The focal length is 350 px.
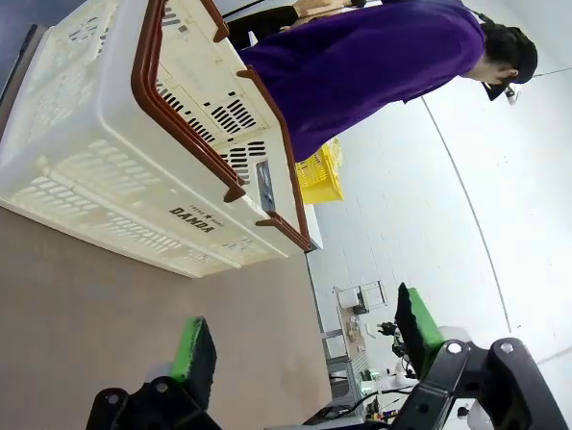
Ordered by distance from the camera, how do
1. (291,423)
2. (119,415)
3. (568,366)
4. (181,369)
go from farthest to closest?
(568,366) > (291,423) > (181,369) > (119,415)

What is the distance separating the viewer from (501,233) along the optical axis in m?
3.77

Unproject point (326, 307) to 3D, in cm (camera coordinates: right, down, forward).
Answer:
(55.5, 126.6, 464.1)

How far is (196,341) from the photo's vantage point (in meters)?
0.11

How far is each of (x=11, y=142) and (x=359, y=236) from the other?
14.795 ft

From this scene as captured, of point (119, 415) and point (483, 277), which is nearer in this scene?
point (119, 415)

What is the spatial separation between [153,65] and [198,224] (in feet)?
0.64

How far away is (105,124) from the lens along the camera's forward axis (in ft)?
0.67

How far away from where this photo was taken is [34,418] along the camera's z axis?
0.21 m

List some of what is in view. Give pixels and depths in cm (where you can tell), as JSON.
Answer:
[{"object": "Shopping basket", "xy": [139, 171], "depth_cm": 25.8}, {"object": "bench", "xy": [74, 334], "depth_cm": 29.7}, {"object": "yellow basket", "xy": [316, 175], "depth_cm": 149.7}, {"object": "person", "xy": [362, 64]}]

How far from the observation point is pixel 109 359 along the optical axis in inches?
13.02

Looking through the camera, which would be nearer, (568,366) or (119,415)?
(119,415)

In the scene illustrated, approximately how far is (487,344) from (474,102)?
3.19m

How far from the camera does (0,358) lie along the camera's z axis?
0.20 metres

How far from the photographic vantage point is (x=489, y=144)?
395.5 cm

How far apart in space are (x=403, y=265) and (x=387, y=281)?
28.3 centimetres

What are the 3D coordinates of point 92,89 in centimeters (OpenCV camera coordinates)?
(-13.8, -8.9, 21.1)

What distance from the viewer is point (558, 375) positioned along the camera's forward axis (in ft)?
10.19
